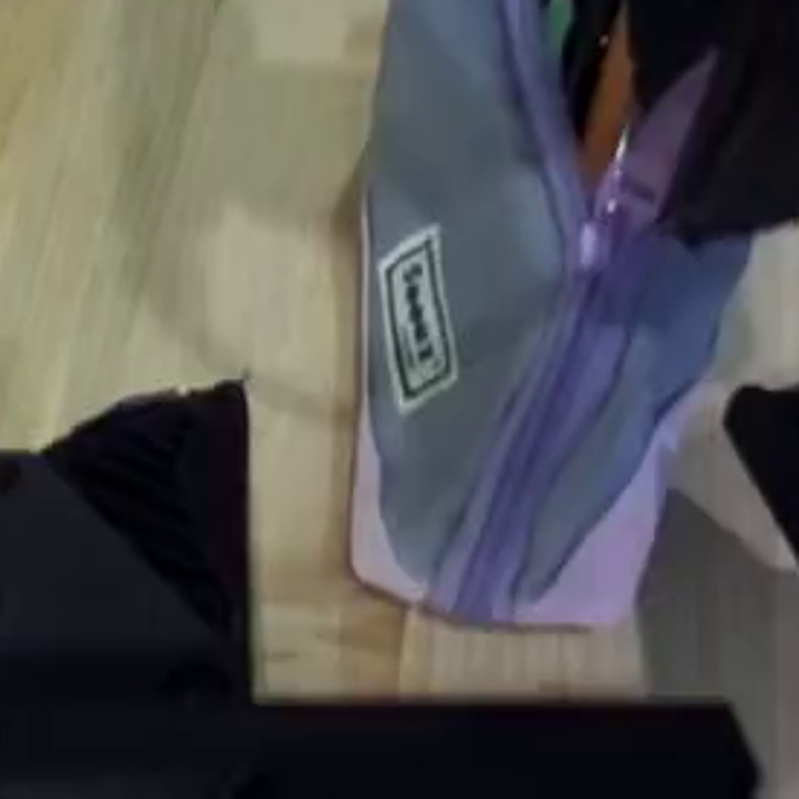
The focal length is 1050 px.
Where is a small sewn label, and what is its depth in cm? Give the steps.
Position in the image: (418, 325)
Edges: (406, 242), (428, 397)
Size in pixels = sqrt((428 - 406)^2 + (397 - 242)^2) = 157 px
Physical size: about 3.8 cm
Distance from the camera = focal length * physical size / size in pixels = 1050 * 3.8 / 157 = 25.4 cm
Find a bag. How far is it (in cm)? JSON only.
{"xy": [539, 302], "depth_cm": 20.3}
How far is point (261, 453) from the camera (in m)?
0.29
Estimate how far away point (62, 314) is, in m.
0.32
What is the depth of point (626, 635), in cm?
26.9
